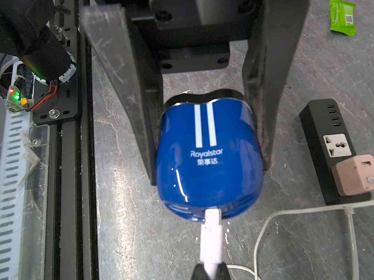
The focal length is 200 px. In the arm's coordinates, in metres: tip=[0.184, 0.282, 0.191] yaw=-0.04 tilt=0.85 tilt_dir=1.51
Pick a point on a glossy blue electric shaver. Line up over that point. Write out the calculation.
Glossy blue electric shaver: pixel (208, 157)
Where the gripper would land: (206, 256)
Offset right in the image ≈ -0.003 m
Offset up in the image ≈ 0.046 m
Image right, in the arm's axes = (cos(yaw), sin(yaw)) = (cos(-0.04), sin(-0.04)) = (0.999, -0.040)
Image up, in the arm's axes = (-sin(yaw), cos(yaw)) = (0.040, 0.999)
Move = offset right × image right + offset up × image up = -0.003 × (0.999, -0.040) + 0.046 × (0.040, 0.999) = (-0.001, 0.046) m
New position = tip + move = (0.184, 0.282) + (-0.001, 0.046) = (0.183, 0.328) m
Length of the move = √((-0.001)² + 0.046²) = 0.046 m
Lined up already (within 0.02 m)? 0.046 ≥ 0.02, so no
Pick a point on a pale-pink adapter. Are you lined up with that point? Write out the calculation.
Pale-pink adapter: pixel (355, 174)
Where the gripper would land: (206, 256)
Offset right in the image ≈ 0.177 m
Offset up in the image ≈ 0.089 m
Image right, in the arm's axes = (cos(yaw), sin(yaw)) = (cos(-0.04), sin(-0.04)) = (0.999, -0.040)
Image up, in the arm's axes = (-sin(yaw), cos(yaw)) = (0.040, 0.999)
Move = offset right × image right + offset up × image up = 0.177 × (0.999, -0.040) + 0.089 × (0.040, 0.999) = (0.180, 0.082) m
New position = tip + move = (0.184, 0.282) + (0.180, 0.082) = (0.364, 0.364) m
Length of the move = √(0.180² + 0.082²) = 0.198 m
Lined up (within 0.02 m)? 0.198 ≥ 0.02, so no
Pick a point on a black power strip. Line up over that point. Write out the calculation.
Black power strip: pixel (326, 145)
Where the gripper would land: (206, 256)
Offset right in the image ≈ 0.175 m
Offset up in the image ≈ 0.144 m
Image right, in the arm's axes = (cos(yaw), sin(yaw)) = (cos(-0.04), sin(-0.04)) = (0.999, -0.040)
Image up, in the arm's axes = (-sin(yaw), cos(yaw)) = (0.040, 0.999)
Move = offset right × image right + offset up × image up = 0.175 × (0.999, -0.040) + 0.144 × (0.040, 0.999) = (0.181, 0.137) m
New position = tip + move = (0.184, 0.282) + (0.181, 0.137) = (0.365, 0.419) m
Length of the move = √(0.181² + 0.137²) = 0.227 m
Lined up already (within 0.02 m)? 0.227 ≥ 0.02, so no
